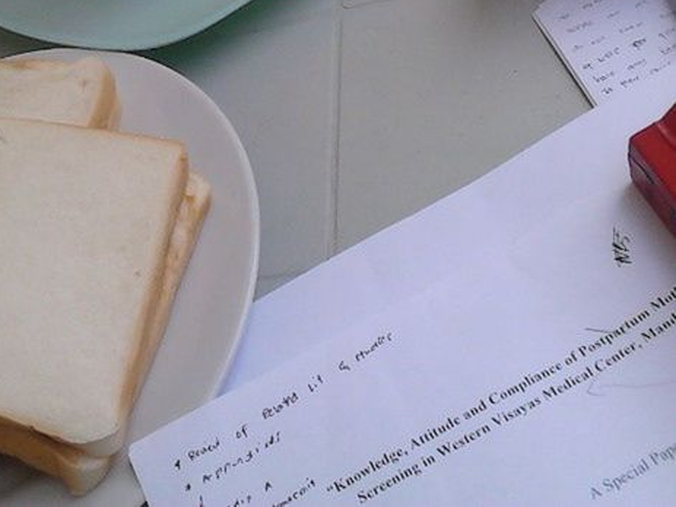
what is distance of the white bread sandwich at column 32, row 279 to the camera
54.4 cm
